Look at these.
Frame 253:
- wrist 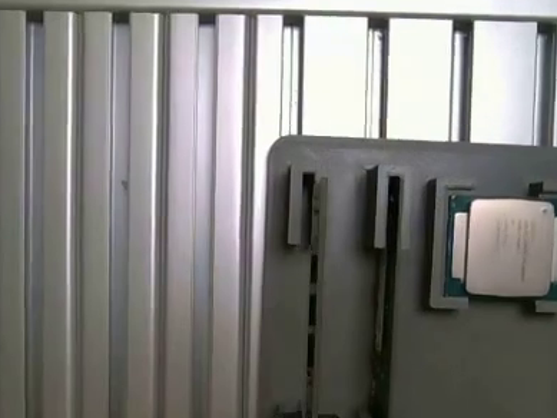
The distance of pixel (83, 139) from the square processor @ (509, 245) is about 198 millimetres.
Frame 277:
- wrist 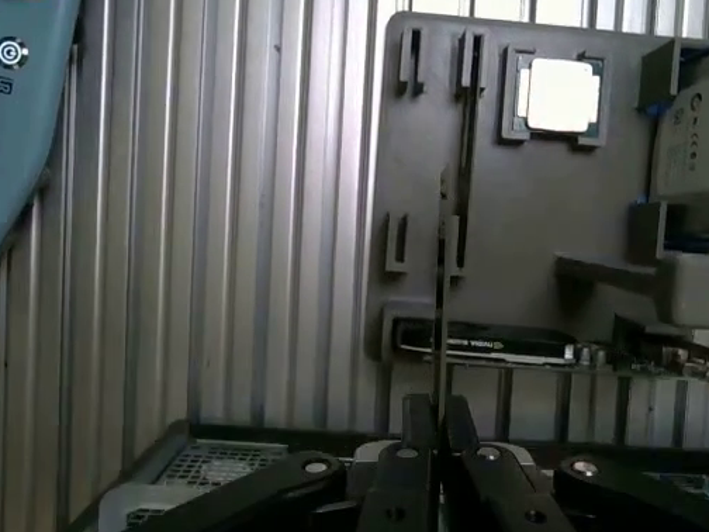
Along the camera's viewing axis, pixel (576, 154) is 337 millimetres out.
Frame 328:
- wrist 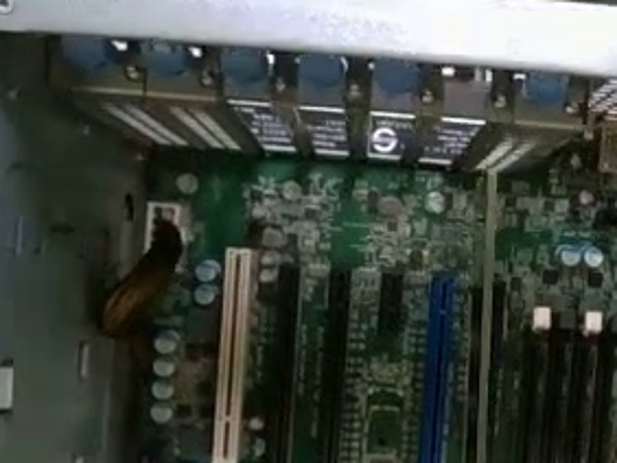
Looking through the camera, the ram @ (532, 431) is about 343 millimetres away.
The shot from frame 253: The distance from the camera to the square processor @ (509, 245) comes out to 246 millimetres.
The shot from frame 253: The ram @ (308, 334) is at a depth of 255 millimetres.
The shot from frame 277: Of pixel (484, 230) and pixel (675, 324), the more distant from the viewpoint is pixel (484, 230).
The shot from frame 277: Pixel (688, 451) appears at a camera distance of 341 millimetres.
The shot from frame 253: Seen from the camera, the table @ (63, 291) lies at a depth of 260 millimetres.
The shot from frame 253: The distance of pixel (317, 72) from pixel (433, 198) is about 79 millimetres.
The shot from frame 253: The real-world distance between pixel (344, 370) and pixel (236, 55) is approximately 154 millimetres.
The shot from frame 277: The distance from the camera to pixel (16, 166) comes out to 312 millimetres.
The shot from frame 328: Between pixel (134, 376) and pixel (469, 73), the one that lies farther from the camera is pixel (134, 376).
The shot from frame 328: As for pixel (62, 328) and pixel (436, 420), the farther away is pixel (436, 420).
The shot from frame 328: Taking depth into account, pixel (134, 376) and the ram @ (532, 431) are 166 millimetres apart.
